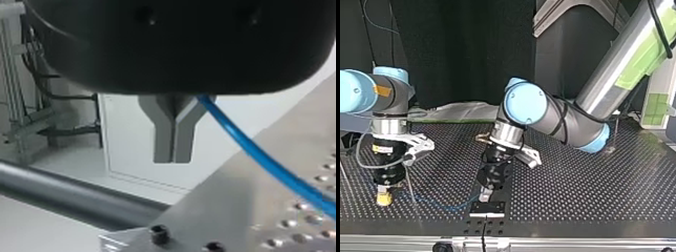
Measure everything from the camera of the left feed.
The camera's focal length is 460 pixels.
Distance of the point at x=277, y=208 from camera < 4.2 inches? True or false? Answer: false
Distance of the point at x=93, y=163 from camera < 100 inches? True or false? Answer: true
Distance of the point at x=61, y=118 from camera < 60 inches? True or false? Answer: false
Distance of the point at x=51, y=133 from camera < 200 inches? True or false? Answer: true
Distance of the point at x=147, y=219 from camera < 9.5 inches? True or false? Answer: false
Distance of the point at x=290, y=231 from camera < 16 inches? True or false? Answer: true
